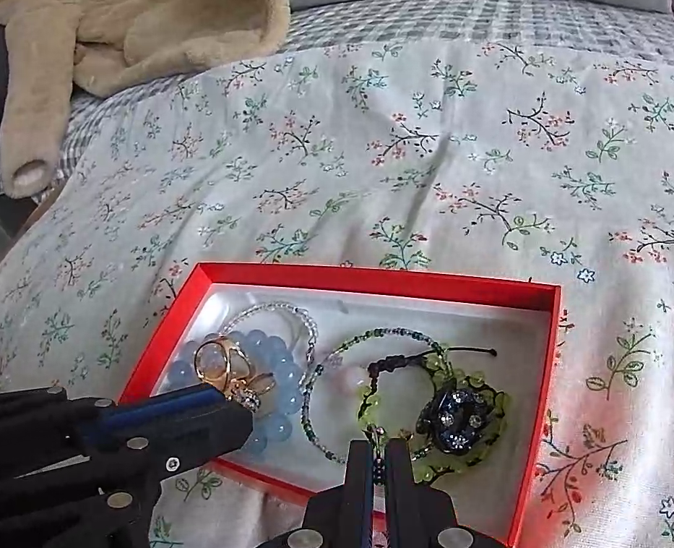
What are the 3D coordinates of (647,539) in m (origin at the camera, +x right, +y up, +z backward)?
(0.122, -0.101, -0.120)

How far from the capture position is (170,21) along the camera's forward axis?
0.69 m

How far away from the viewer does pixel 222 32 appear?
0.56 metres

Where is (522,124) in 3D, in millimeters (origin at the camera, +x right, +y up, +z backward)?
(144, 124, -321)

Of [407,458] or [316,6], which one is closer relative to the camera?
[407,458]

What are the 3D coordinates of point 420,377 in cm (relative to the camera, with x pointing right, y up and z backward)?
(3.1, -3.9, -16.1)

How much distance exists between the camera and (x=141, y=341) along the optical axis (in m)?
0.28

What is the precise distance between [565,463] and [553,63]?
0.32 metres

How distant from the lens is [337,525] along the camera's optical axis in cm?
7.9

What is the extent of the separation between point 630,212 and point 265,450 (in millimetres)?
253

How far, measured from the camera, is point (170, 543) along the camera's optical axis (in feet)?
0.60

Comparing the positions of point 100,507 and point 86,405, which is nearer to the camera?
point 100,507

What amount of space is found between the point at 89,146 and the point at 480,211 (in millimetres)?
603

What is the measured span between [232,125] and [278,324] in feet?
1.06

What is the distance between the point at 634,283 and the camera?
194 mm

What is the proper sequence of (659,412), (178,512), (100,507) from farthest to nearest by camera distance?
1. (178,512)
2. (659,412)
3. (100,507)

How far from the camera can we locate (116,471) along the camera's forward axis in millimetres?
102

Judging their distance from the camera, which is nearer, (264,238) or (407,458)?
(407,458)

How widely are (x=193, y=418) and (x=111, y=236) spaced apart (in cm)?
31.0

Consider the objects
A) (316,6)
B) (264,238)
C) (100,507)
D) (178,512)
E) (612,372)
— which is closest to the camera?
(100,507)

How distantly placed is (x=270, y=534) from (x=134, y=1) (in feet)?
3.23

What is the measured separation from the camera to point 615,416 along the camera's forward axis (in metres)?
0.16

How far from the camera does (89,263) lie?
14.48 inches
